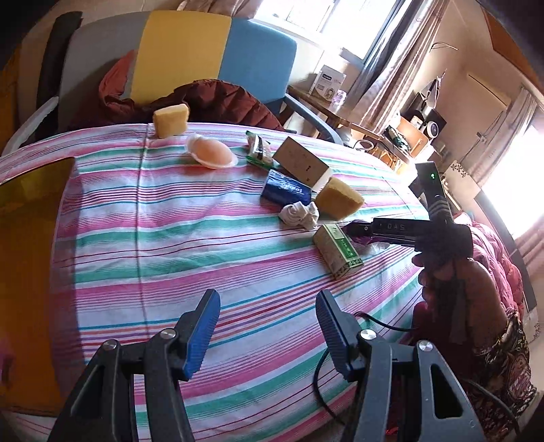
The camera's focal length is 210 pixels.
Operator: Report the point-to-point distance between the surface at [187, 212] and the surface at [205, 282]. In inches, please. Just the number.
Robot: 3.7
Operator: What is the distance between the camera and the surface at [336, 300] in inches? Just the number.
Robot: 9.3
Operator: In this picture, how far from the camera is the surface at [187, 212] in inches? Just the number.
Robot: 9.4
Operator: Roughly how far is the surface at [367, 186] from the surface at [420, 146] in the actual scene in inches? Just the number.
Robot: 78.9
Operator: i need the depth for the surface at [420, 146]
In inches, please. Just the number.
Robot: 65.5
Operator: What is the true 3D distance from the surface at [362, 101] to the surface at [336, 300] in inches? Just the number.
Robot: 70.1
